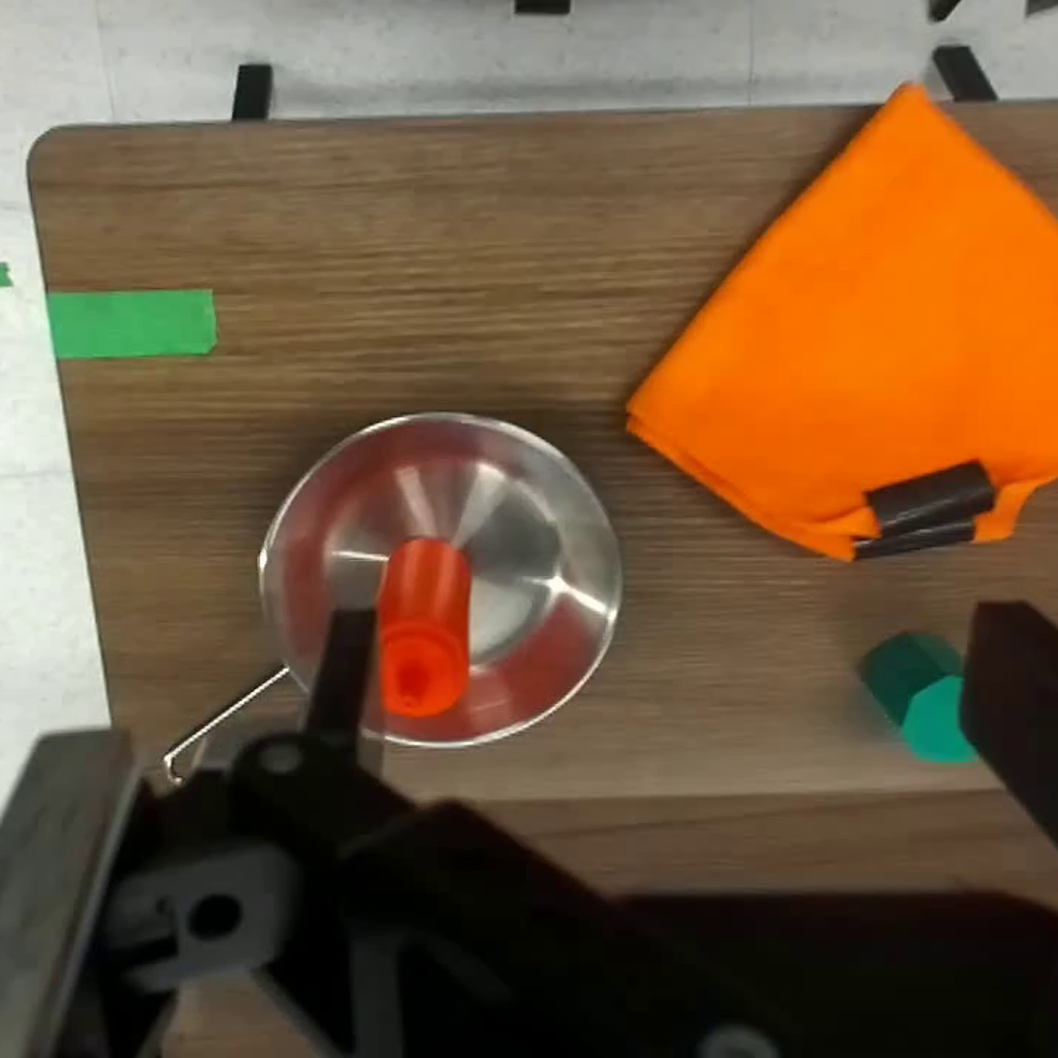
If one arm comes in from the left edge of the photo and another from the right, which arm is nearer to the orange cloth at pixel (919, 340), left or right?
right
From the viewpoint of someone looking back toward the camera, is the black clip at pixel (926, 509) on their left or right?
left
